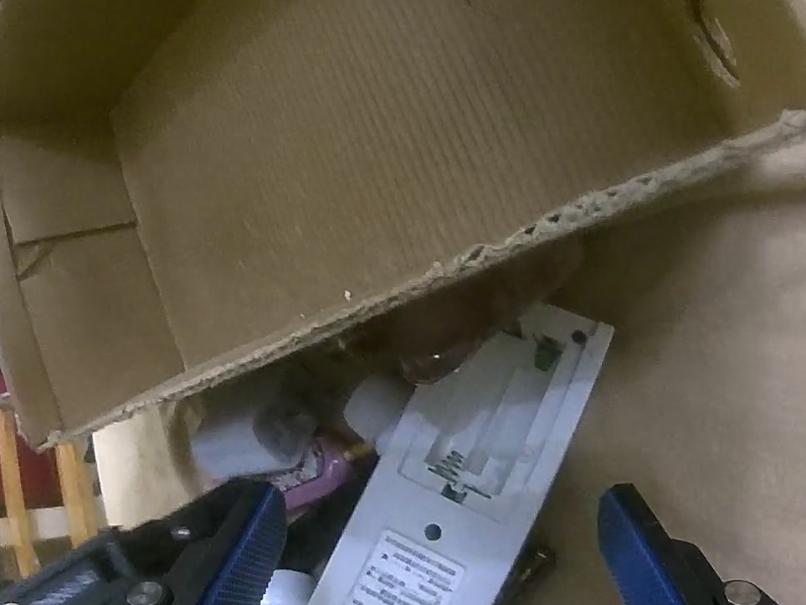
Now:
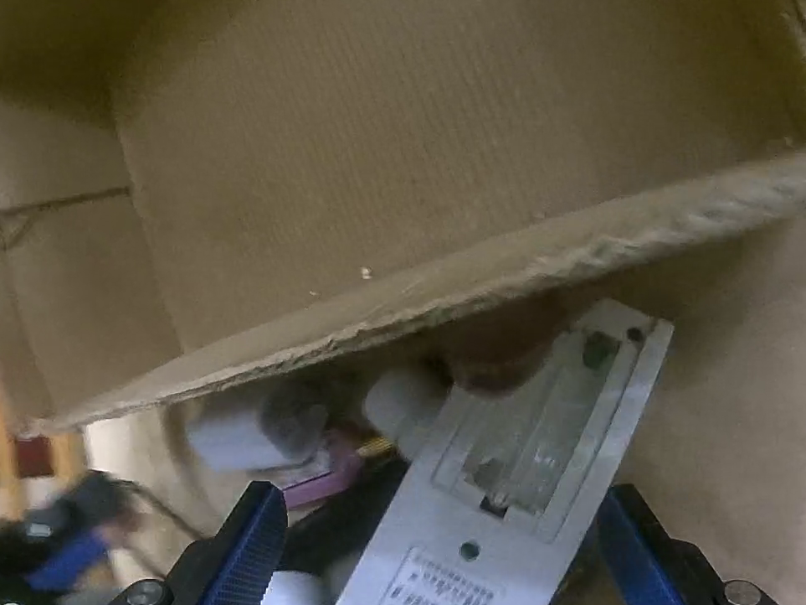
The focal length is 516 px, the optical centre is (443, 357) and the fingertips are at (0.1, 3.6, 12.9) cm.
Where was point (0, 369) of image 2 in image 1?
[17, 389]
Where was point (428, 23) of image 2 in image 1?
[395, 68]
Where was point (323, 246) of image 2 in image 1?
[304, 270]
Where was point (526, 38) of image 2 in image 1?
[481, 81]
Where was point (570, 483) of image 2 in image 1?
[522, 469]
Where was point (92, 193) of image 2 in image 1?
[100, 227]
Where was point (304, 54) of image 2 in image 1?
[285, 97]
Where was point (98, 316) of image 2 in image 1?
[106, 339]
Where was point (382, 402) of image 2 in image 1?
[360, 409]
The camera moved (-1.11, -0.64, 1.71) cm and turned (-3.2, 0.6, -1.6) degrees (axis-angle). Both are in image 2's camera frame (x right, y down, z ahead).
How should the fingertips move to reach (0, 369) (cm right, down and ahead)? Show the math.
In image 1: (17, 389)
Lens distortion: too large to triangulate
Estimated depth ~ 15.3 cm
Right of the camera ~ -18.2 cm
Down from the camera ~ 0.5 cm
Offset = (right, down, depth) - fingertips = (-18.2, 0.5, 15.3) - (0.1, 3.6, 12.9) = (-18.3, -3.1, 2.4) cm
Between the fingers? no
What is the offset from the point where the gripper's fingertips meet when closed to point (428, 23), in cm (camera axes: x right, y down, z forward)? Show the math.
In image 1: (395, 68)
Lens distortion: too large to triangulate
Estimated depth ~ 13.7 cm
Right of the camera ~ -0.5 cm
Down from the camera ~ -10.5 cm
Offset = (right, down, depth) - fingertips = (-0.5, -10.5, 13.7) - (0.1, 3.6, 12.9) = (-0.6, -14.1, 0.8) cm
Between the fingers? no
